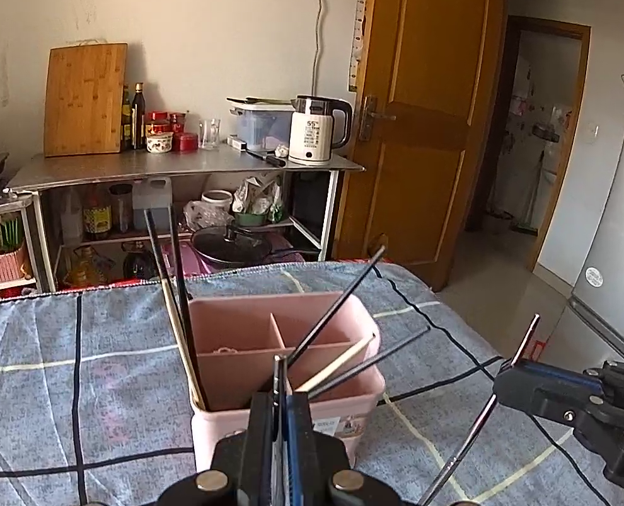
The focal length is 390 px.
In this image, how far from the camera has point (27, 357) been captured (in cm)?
36.0

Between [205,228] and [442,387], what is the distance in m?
1.182

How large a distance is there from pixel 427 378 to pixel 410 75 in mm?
1333

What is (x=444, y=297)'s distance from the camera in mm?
2078

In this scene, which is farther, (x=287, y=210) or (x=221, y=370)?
(x=287, y=210)

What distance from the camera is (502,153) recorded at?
3.204 metres

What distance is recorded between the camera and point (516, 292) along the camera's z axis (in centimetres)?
235.3

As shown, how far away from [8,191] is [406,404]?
110.9cm

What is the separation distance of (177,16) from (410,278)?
131.4 centimetres

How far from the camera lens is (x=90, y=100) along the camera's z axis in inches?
46.40

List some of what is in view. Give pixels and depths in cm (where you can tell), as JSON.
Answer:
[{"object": "thin metal chopstick", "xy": [278, 476]}, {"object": "blue checked cloth", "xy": [43, 413], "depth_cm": 29.7}, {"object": "pink divided utensil basket", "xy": [241, 374], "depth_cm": 27.7}, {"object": "door", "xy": [428, 92], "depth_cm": 149.1}]

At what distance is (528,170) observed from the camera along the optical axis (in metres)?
3.468

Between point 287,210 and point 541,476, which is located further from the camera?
point 287,210

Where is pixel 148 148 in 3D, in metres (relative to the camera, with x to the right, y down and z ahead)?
(-0.582, -0.397, 1.290)

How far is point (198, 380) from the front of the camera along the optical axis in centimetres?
24.1

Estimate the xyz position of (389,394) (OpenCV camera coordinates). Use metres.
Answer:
(0.090, 0.157, 0.412)

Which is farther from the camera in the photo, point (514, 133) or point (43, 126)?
point (514, 133)

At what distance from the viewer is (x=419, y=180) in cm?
168.4
